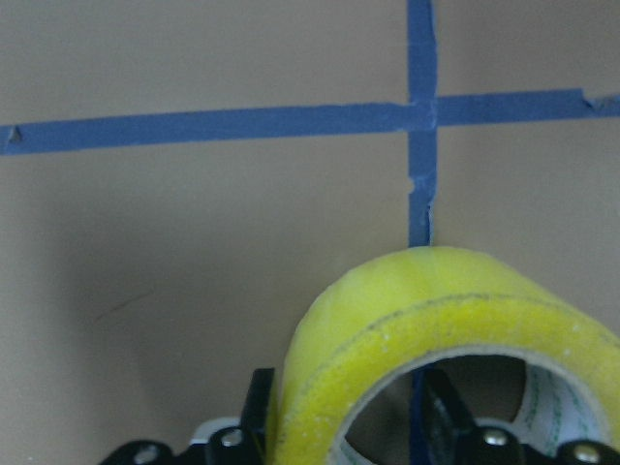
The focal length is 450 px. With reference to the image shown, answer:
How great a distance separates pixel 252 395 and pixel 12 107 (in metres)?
0.125

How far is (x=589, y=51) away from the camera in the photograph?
0.490 ft

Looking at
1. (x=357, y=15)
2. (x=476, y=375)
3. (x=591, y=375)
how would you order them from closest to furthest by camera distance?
(x=591, y=375)
(x=357, y=15)
(x=476, y=375)

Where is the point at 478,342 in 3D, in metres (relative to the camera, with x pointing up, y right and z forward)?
(-0.028, 0.043, 0.116)

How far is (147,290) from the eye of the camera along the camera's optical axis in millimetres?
165

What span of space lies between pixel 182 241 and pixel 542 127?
132 millimetres

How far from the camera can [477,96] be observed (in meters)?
0.152

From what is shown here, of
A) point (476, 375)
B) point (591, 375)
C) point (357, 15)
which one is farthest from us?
point (476, 375)

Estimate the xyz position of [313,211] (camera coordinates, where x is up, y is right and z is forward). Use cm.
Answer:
(0.8, 0.0, 16.0)

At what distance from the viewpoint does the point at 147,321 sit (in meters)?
0.168

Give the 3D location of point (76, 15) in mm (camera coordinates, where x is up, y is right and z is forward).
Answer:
(71, -77, 146)

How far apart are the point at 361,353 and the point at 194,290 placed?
7.6 centimetres

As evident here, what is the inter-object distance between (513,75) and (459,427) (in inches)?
4.45

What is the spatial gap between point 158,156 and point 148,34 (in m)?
0.039

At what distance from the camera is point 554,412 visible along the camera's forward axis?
6.00 inches

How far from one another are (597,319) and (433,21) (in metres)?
0.124

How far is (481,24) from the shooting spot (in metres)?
0.147

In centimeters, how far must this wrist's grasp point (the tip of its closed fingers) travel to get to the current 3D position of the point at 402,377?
2.5

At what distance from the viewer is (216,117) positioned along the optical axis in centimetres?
15.3

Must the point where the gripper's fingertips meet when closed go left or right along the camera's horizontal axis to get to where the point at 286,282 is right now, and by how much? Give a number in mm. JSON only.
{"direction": "left", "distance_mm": 22}

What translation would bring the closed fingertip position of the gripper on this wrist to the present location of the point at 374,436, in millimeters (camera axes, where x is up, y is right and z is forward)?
(-23, 12, 18)

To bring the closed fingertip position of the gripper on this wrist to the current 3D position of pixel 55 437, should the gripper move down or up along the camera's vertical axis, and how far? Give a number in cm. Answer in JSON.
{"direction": "down", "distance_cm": 2.3}

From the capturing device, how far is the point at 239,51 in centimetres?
14.8

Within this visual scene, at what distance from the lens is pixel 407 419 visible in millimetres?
176

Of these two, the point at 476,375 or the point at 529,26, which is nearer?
the point at 529,26

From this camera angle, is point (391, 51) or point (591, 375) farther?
point (391, 51)

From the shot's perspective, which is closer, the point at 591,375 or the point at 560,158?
the point at 591,375
